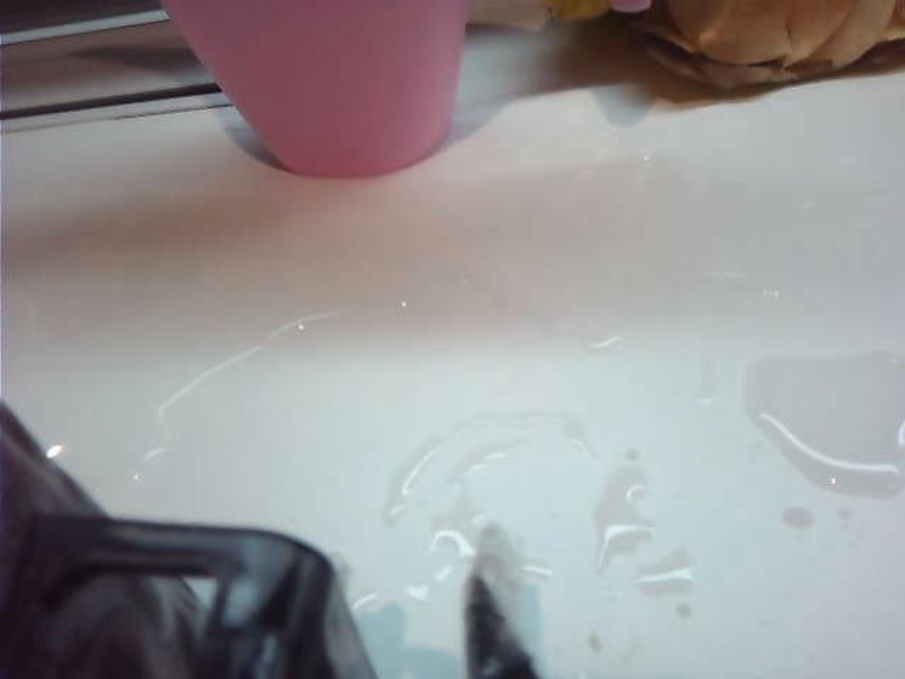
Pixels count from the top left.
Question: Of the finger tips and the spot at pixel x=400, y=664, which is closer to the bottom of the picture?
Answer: the spot at pixel x=400, y=664

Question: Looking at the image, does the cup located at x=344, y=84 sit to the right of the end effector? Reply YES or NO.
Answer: NO

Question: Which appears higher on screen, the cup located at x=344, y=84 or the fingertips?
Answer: the cup located at x=344, y=84

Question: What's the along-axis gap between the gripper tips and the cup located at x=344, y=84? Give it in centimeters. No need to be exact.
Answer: 18

